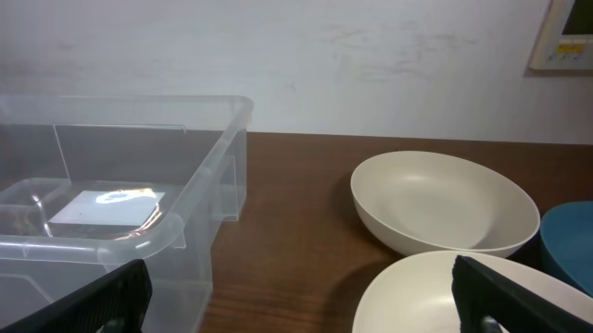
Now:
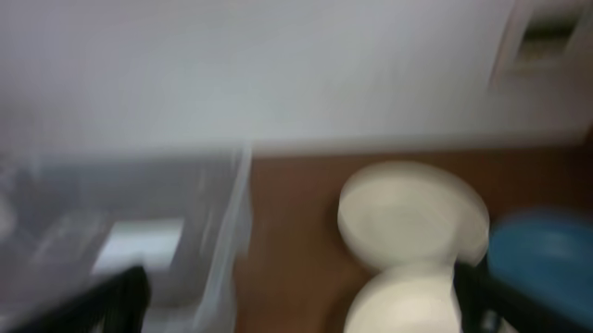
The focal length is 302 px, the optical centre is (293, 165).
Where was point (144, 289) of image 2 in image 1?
on the gripper
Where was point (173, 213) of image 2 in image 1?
[155, 174]
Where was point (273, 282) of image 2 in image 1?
[264, 255]
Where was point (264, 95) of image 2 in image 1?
[273, 65]
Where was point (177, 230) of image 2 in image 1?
[156, 194]
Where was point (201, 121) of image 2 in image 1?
[201, 90]
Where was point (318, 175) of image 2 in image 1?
[325, 155]
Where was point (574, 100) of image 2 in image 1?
out of view
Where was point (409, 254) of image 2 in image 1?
[432, 238]
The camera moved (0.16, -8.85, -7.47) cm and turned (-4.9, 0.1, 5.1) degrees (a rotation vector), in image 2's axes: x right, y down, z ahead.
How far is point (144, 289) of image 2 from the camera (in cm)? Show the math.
Match in image 1: it moves with the camera, so can't triangulate
Depth by eye ≈ 9.0 cm
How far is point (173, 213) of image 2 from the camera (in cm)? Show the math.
Match in image 1: (155, 174)
Lens distortion: small
With the camera's turn undone = (155, 174) rotated by (4.9, -0.1, -5.1) degrees = (155, 160)
Parallax in y = 160 − 213 = -53 px
Pixels from centre = 160 − 165 = -5 px
Depth = (focal length × move down − pixels from centre × move ahead) ÷ parallax = (302 × (-8.85) − (-5) × (-7.47)) ÷ (-53) = (-2672.7 − 37.35) ÷ (-53) = -2710.05 ÷ (-53) = 51.1 cm
